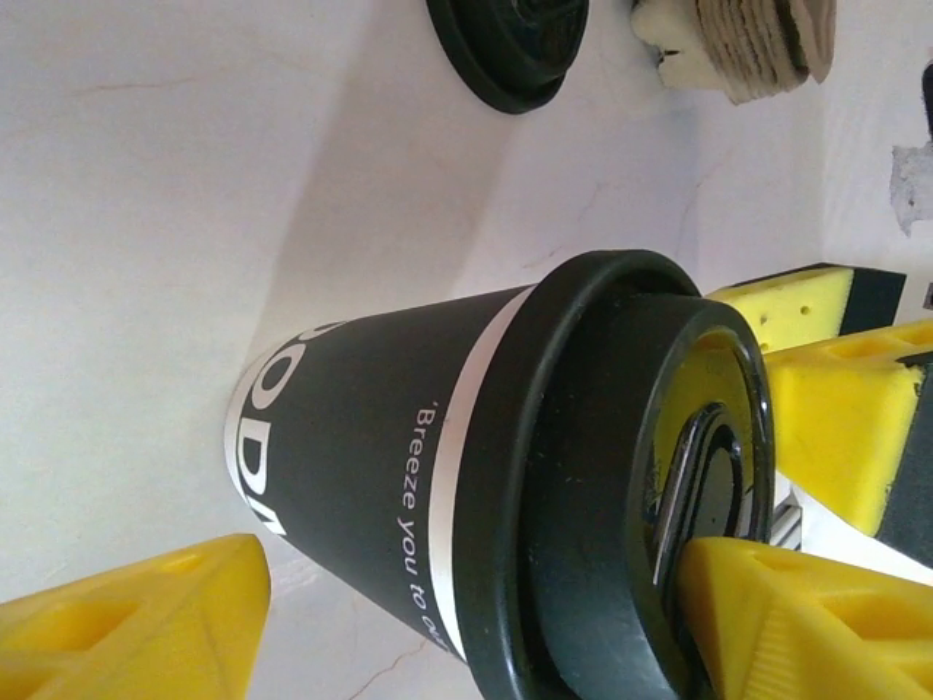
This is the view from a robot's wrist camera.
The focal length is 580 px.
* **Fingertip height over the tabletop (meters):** 0.093
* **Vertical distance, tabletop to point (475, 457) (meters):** 0.102
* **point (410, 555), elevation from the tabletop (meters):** 0.088
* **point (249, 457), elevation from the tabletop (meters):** 0.020
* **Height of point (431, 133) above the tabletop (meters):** 0.000
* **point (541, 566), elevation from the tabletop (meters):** 0.110
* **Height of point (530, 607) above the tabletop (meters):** 0.108
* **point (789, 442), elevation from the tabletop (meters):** 0.124
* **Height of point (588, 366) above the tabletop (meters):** 0.111
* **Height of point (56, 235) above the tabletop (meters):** 0.000
